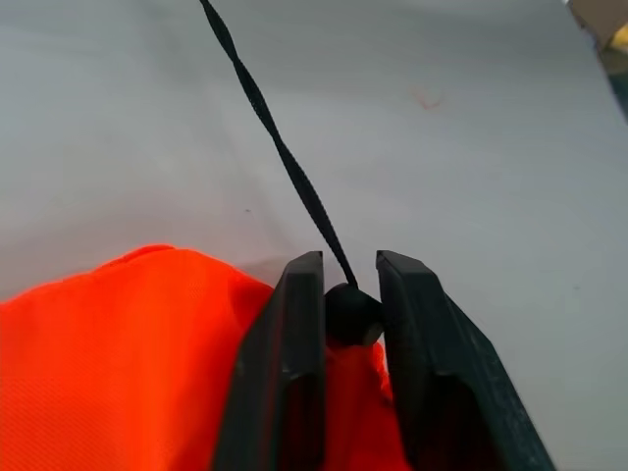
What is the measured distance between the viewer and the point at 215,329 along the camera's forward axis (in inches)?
3.57

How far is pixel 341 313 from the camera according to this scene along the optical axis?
90 mm

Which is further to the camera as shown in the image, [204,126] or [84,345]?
[204,126]

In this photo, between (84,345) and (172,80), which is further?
(172,80)

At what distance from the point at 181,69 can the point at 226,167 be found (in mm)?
51

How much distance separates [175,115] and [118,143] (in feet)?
0.075

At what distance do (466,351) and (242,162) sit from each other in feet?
0.327

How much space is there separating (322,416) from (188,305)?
0.044 m

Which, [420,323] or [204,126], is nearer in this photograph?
[420,323]

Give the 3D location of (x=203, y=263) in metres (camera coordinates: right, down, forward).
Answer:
(-0.028, 0.007, 0.098)

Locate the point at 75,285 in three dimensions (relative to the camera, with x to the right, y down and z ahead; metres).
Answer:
(-0.054, 0.011, 0.087)

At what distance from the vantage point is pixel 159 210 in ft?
0.406

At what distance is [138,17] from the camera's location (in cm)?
16.2

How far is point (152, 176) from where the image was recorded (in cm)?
12.9

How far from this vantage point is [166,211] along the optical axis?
0.124 m

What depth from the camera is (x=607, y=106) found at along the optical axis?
0.615 ft

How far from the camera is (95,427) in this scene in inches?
2.92
